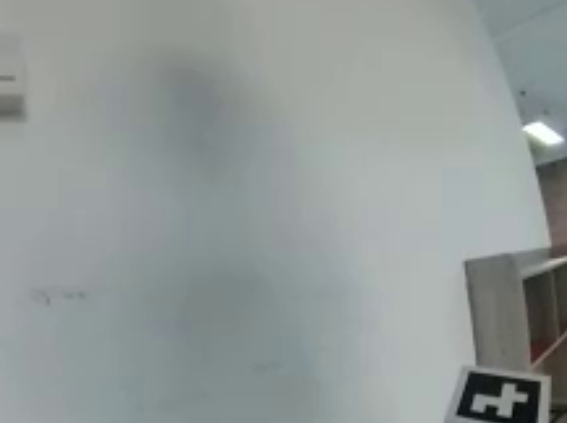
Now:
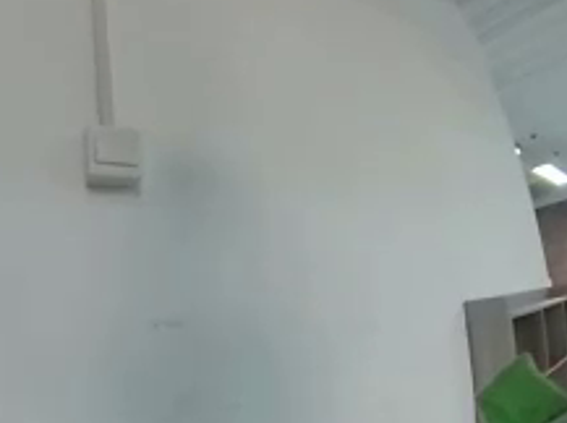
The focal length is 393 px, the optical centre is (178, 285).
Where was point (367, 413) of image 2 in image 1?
[349, 402]
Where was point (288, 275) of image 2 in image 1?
[241, 226]
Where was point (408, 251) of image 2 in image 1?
[398, 200]
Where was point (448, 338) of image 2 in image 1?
[445, 301]
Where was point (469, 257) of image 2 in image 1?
[466, 210]
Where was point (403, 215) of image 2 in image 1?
[390, 157]
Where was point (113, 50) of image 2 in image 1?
out of view
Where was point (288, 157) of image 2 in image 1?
[240, 78]
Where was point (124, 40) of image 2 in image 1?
out of view
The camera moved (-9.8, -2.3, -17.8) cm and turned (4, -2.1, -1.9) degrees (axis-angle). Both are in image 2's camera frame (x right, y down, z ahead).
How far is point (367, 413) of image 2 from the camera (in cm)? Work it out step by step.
In image 1: (349, 402)
Lens distortion: too large to triangulate
Depth ≈ 77.2 cm
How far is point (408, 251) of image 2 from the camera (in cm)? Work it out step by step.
In image 1: (398, 200)
Lens distortion: too large to triangulate
Depth ≈ 92.5 cm
